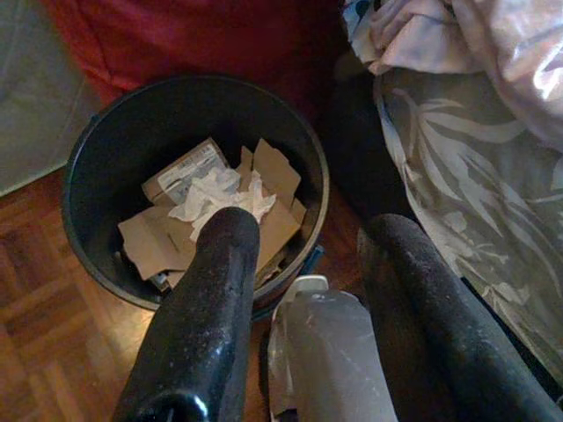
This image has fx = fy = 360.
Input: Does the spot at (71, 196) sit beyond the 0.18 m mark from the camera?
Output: yep
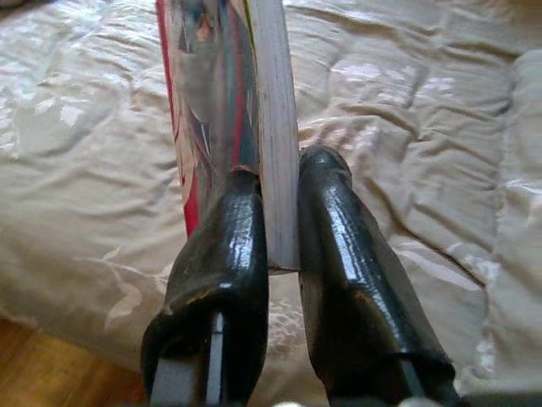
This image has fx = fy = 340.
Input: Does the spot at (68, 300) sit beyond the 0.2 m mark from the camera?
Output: yep
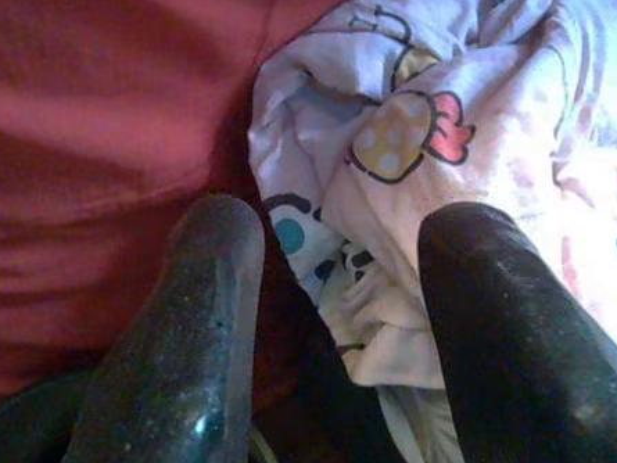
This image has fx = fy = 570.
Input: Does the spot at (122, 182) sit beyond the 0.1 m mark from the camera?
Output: yep
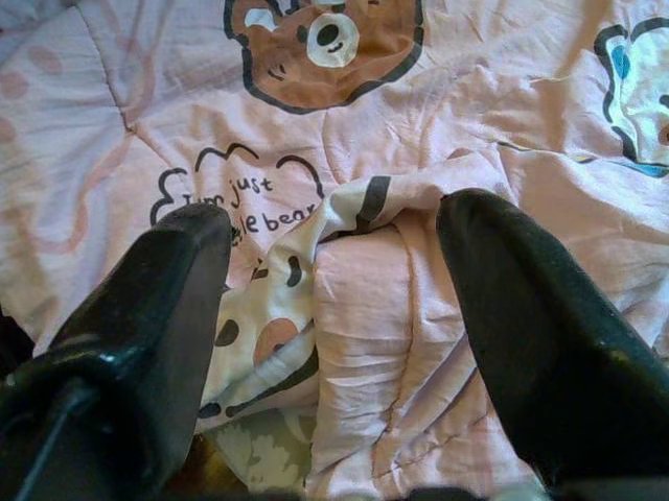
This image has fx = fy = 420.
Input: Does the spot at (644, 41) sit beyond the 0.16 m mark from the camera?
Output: yep
